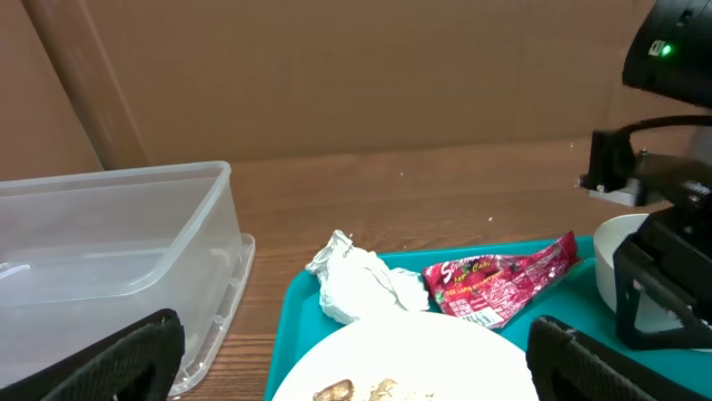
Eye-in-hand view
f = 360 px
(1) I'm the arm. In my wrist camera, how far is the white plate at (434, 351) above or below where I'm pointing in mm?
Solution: down: 135
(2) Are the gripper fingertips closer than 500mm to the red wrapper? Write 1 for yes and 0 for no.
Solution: 1
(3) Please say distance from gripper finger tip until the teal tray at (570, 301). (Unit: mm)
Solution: 276
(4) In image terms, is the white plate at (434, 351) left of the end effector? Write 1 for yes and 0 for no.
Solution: 0
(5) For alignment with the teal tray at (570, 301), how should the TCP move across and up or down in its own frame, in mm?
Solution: right: 178 / down: 134
